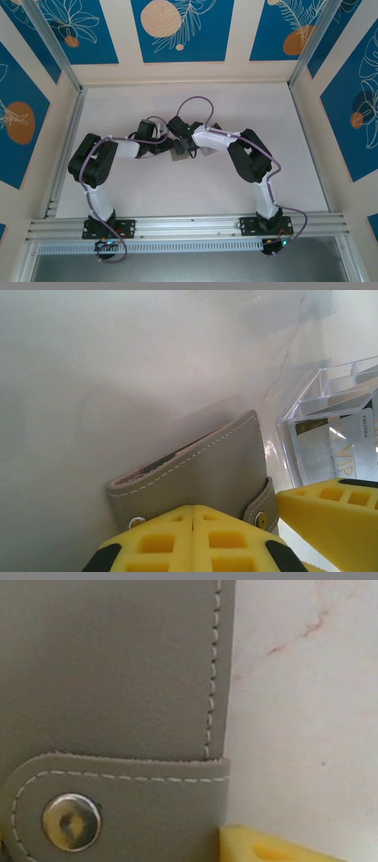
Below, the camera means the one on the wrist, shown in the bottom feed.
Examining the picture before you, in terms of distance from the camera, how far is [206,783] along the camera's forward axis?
3.59 inches

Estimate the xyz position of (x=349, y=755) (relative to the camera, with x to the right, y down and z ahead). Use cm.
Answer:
(3.1, 0.7, 11.0)

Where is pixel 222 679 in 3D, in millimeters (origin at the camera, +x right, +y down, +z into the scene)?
(6, -7, 90)

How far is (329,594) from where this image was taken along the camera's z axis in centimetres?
10.2

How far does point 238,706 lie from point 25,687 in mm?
42

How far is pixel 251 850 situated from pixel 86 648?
0.041 m

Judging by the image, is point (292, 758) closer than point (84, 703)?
No

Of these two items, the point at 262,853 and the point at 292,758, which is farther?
the point at 292,758

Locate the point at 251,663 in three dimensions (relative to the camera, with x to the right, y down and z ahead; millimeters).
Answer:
(12, -11, 103)

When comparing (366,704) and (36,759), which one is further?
(366,704)

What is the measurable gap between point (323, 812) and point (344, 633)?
0.119 feet

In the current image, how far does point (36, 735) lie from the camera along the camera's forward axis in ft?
0.288

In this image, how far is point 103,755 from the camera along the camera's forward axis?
8.9 cm

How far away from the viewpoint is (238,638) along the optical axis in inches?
4.00

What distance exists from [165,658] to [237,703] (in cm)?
2.3

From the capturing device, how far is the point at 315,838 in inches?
4.46

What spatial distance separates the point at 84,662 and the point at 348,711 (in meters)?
0.054

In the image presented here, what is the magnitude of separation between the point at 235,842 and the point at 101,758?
1.00 inches

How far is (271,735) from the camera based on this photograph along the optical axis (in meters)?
0.107

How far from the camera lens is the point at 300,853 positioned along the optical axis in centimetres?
8.5

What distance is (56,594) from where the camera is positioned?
0.083m
